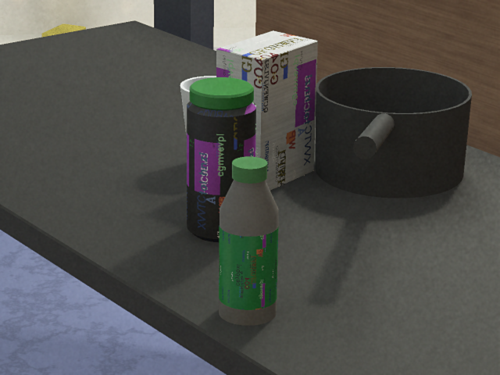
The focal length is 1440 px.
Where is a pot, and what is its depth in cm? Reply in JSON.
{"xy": [411, 141], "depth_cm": 150.3}
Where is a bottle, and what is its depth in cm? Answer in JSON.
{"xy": [248, 246], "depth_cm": 121.8}
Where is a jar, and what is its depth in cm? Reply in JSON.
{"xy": [216, 147], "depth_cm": 136.9}
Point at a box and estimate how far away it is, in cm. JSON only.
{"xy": [278, 98], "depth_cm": 151.2}
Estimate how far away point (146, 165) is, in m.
1.609
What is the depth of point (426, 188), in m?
1.531
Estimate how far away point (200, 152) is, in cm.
137.7
